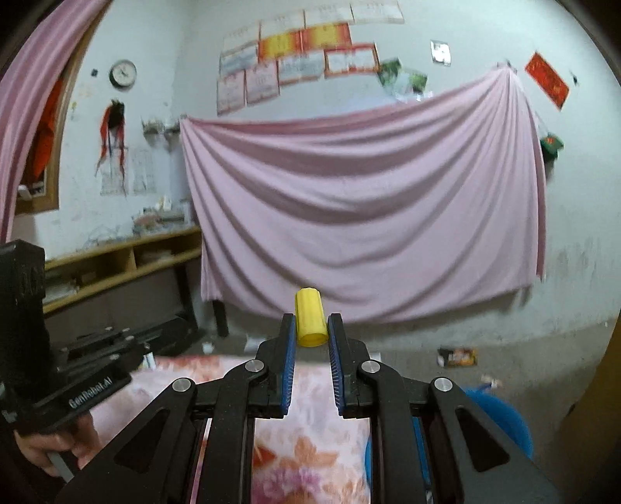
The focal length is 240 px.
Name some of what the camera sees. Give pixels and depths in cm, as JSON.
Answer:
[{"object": "yellow cap", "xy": [308, 316], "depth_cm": 11.4}]

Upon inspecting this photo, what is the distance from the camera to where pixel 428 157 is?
0.865 metres

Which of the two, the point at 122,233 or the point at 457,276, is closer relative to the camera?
the point at 457,276

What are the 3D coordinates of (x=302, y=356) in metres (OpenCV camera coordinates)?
(-0.027, 0.523, 1.194)

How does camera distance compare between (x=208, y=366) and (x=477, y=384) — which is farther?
(x=477, y=384)

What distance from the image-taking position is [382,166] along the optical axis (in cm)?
93.8

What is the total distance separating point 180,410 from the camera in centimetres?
5.3

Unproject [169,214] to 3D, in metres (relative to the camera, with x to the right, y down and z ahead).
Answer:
(-0.732, -0.235, 1.104)

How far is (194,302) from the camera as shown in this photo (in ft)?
4.848

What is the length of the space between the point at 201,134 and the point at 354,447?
56.07 inches

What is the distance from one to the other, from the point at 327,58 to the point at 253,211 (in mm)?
910

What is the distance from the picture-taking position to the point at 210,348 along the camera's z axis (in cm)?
124.0

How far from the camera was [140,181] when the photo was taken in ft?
3.613

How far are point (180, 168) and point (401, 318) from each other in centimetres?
151.8

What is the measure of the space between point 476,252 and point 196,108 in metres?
1.740

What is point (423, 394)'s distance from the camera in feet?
0.207

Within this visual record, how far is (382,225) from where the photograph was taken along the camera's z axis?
0.991 meters

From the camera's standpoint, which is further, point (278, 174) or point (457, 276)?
point (278, 174)
